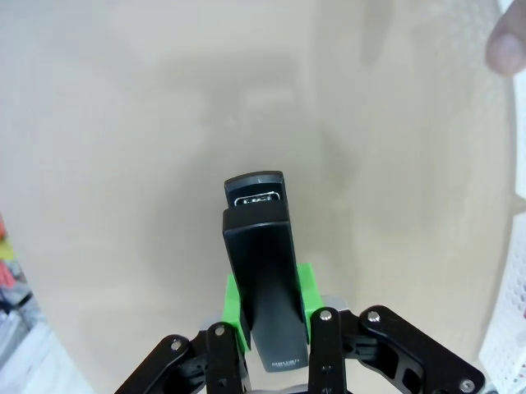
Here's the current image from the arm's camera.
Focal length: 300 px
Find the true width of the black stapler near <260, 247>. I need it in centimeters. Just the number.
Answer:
2.6
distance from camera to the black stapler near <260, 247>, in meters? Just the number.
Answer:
0.117
